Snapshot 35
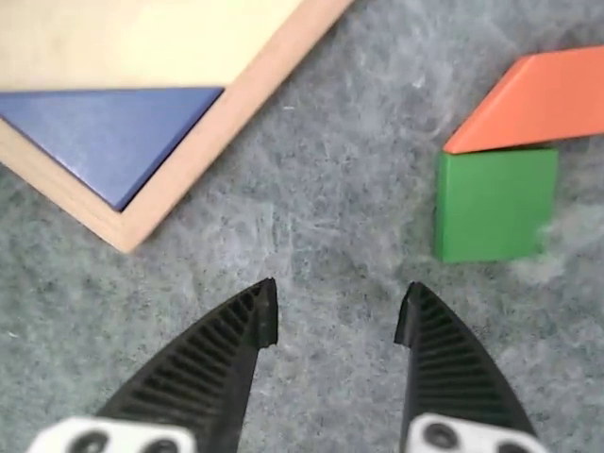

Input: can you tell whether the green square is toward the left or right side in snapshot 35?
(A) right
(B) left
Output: (A)
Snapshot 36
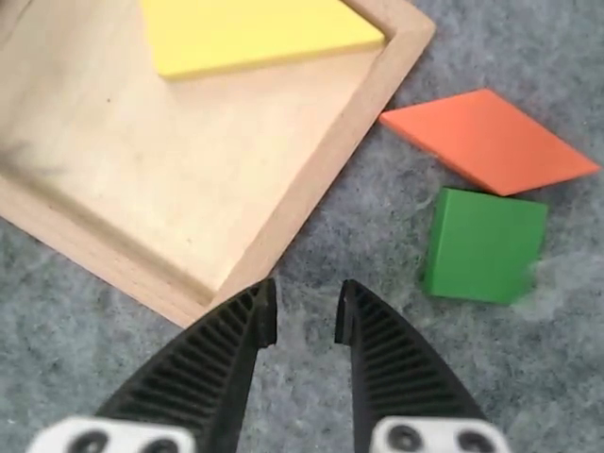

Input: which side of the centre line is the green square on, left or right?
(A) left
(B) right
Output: (B)
